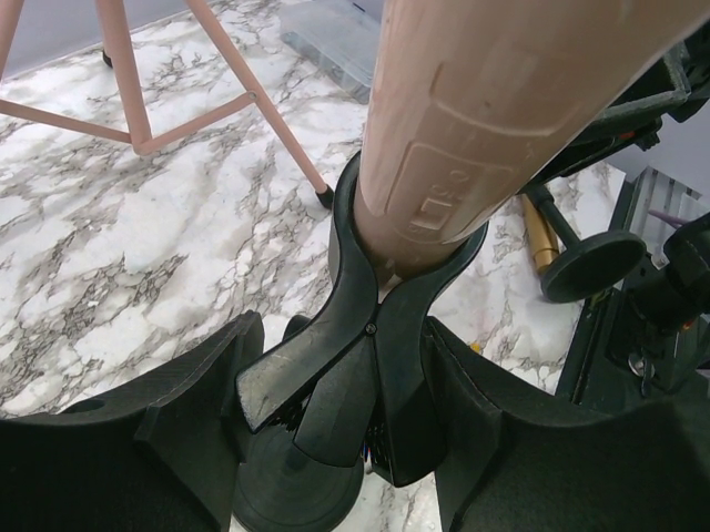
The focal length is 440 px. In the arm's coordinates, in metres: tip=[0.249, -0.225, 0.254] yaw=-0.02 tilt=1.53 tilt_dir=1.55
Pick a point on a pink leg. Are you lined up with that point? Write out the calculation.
Pink leg: at (205, 17)
Going straight down, the gripper lands at: (338, 326)
Gap right in the picture ≈ -0.107 m
Gap up in the picture ≈ 0.286 m
Picture right, in the arm's axes = (cos(yaw), sin(yaw)) = (cos(-0.02), sin(-0.02)) = (1.000, -0.020)
Picture up, in the arm's axes = (-sin(yaw), cos(yaw)) = (0.020, 1.000)
Move = gap right × picture right + gap up × picture up = -0.107 × (1.000, -0.020) + 0.286 × (0.020, 1.000) = (-0.101, 0.288) m
Goal = tip + move = (0.249, -0.225) + (-0.101, 0.288) = (0.148, 0.063) m
Distance to move = √((-0.101)² + 0.288²) = 0.305 m
Lined up (within 0.02 m)? 0.305 ≥ 0.02, so no
